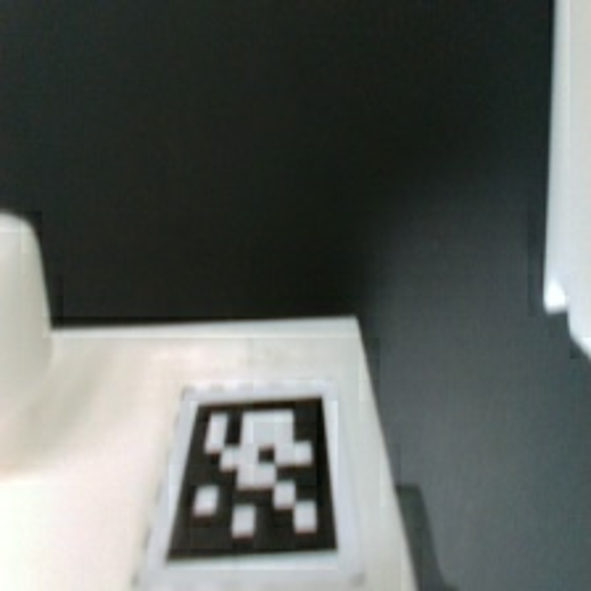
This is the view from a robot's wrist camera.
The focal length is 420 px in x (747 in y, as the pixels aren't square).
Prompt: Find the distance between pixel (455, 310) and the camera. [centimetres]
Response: Roughly 10 centimetres from the viewpoint.

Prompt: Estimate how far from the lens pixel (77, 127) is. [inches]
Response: I'd say 4 inches.

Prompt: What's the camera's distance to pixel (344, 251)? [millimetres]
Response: Close to 98 millimetres.

